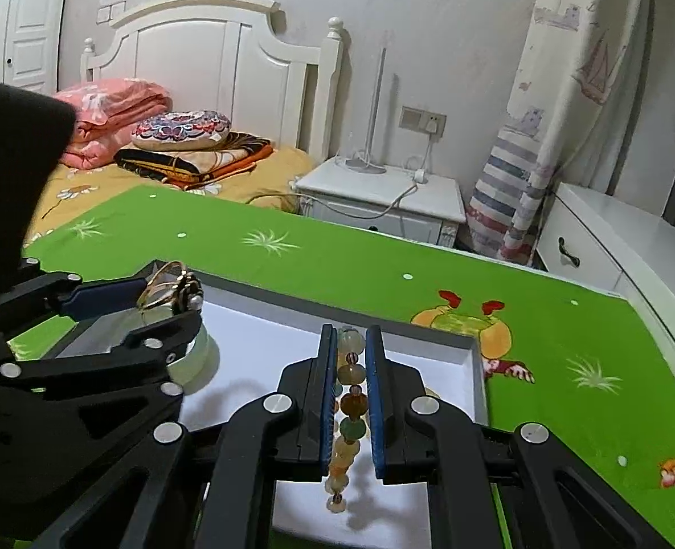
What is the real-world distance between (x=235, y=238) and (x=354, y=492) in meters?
0.315

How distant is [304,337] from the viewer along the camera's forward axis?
28.1 centimetres

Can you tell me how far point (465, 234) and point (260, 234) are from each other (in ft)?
2.663

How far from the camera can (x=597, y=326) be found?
33.1 centimetres

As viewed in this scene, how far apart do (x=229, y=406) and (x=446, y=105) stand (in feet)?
4.205

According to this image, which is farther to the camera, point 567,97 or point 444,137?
point 444,137

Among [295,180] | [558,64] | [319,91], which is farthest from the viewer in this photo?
[319,91]

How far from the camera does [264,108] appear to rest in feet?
4.293

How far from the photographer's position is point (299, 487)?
0.176 meters

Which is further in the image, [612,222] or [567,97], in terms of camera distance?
[567,97]

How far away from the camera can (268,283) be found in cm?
34.4

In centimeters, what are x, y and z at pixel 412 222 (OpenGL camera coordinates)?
(22.1, 15.2, -101.3)

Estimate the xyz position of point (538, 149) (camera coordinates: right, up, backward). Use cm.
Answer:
(57.0, 34.9, -83.8)

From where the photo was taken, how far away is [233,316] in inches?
11.44

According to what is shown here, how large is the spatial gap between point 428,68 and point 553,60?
0.499 meters

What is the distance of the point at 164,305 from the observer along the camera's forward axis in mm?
162

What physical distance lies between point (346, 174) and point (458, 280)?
34.34 inches

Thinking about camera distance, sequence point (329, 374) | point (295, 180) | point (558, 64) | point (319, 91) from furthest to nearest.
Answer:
point (319, 91) → point (295, 180) → point (558, 64) → point (329, 374)

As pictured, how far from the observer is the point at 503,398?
0.245 m

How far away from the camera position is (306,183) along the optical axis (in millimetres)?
1065

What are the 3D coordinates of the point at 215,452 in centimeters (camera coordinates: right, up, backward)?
(-2.7, -3.9, -6.7)

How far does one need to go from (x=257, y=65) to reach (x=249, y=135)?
30.0cm

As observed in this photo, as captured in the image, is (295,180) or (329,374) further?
(295,180)
